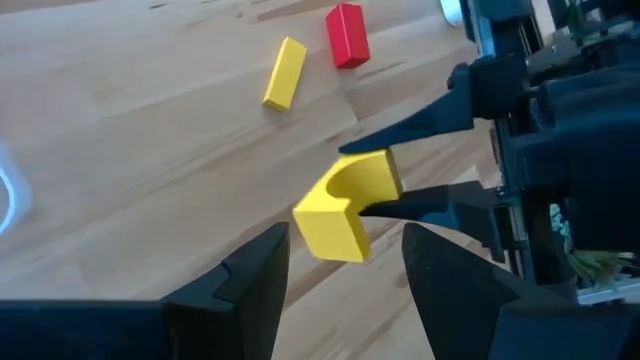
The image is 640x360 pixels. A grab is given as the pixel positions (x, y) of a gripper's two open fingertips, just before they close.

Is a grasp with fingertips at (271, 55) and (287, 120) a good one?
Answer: No

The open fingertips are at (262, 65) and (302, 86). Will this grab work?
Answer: Yes

